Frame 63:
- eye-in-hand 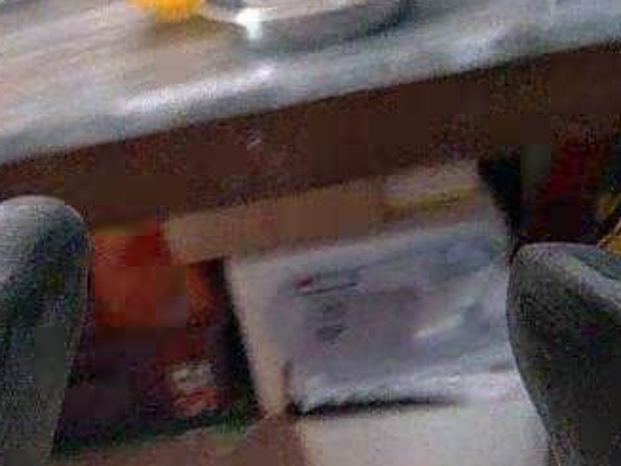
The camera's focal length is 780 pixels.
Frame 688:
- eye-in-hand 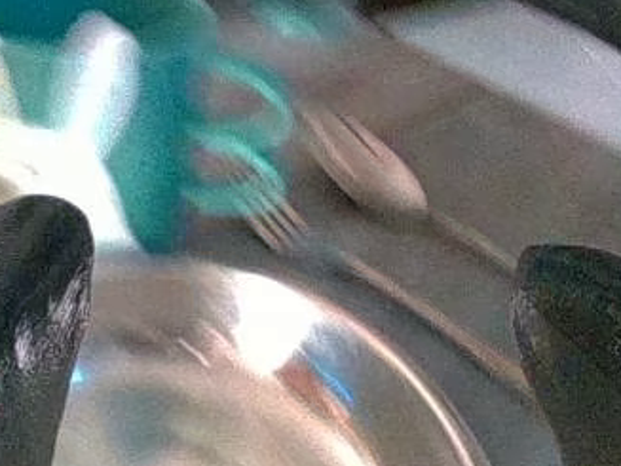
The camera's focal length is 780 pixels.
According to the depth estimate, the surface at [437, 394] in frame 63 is 90.3 cm from the camera.
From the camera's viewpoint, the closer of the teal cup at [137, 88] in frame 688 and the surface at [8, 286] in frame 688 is the surface at [8, 286] in frame 688.
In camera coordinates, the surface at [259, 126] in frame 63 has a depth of 47.7 cm.
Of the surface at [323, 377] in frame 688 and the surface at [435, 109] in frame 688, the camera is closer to the surface at [323, 377] in frame 688.
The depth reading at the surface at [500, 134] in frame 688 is 40.4 cm.
